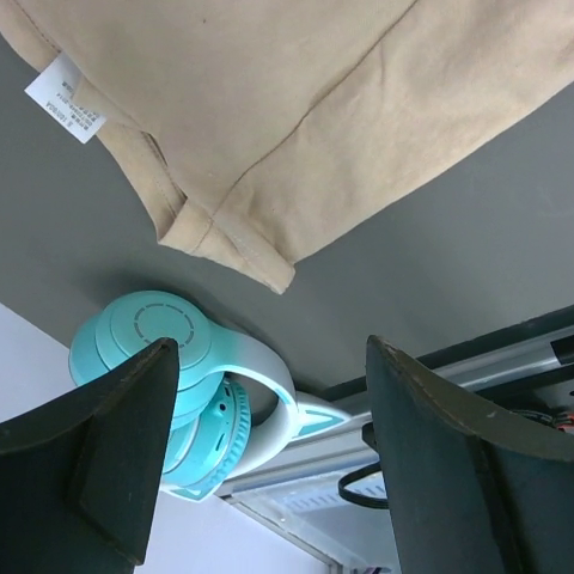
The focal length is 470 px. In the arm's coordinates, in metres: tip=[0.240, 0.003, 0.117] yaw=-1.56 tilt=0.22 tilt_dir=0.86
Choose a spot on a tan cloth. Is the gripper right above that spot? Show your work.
Tan cloth: pixel (269, 122)
Where the gripper would land: (304, 198)
Error right in the image ≈ -0.016 m
Error up in the image ≈ 0.036 m
Image right, in the arm's axes = (cos(yaw), sin(yaw)) = (cos(-1.56), sin(-1.56)) = (0.011, -1.000)
Image up, in the arm's axes = (-sin(yaw), cos(yaw)) = (1.000, 0.011)
Move = error right * image right + error up * image up = -0.016 * (0.011, -1.000) + 0.036 * (1.000, 0.011) = (0.036, 0.016) m
Goal = tip + move = (0.240, 0.003) + (0.036, 0.016) = (0.276, 0.019) m
Length of the move = sqrt(0.036^2 + 0.016^2) = 0.039 m
Lined up (within 0.02 m)? 0.039 >= 0.02, so no
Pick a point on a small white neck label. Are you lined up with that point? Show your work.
Small white neck label: pixel (52, 89)
Where the gripper would land: (304, 198)
Error right in the image ≈ -0.103 m
Error up in the image ≈ 0.050 m
Image right, in the arm's axes = (cos(yaw), sin(yaw)) = (cos(-1.56), sin(-1.56)) = (0.011, -1.000)
Image up, in the arm's axes = (-sin(yaw), cos(yaw)) = (1.000, 0.011)
Move = error right * image right + error up * image up = -0.103 * (0.011, -1.000) + 0.050 * (1.000, 0.011) = (0.049, 0.104) m
Goal = tip + move = (0.240, 0.003) + (0.049, 0.104) = (0.289, 0.107) m
Length of the move = sqrt(0.049^2 + 0.104^2) = 0.115 m
Lined up (within 0.02 m)? 0.115 >= 0.02, so no
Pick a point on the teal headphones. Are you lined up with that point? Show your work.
Teal headphones: pixel (214, 445)
Where the gripper would land: (304, 198)
Error right in the image ≈ -0.046 m
Error up in the image ≈ -0.158 m
Image right, in the arm's axes = (cos(yaw), sin(yaw)) = (cos(-1.56), sin(-1.56)) = (0.011, -1.000)
Image up, in the arm's axes = (-sin(yaw), cos(yaw)) = (1.000, 0.011)
Move = error right * image right + error up * image up = -0.046 * (0.011, -1.000) + (-0.158) * (1.000, 0.011) = (-0.159, 0.044) m
Goal = tip + move = (0.240, 0.003) + (-0.159, 0.044) = (0.081, 0.047) m
Length of the move = sqrt((-0.159)^2 + 0.044^2) = 0.165 m
Lined up (within 0.02 m)? 0.165 >= 0.02, so no
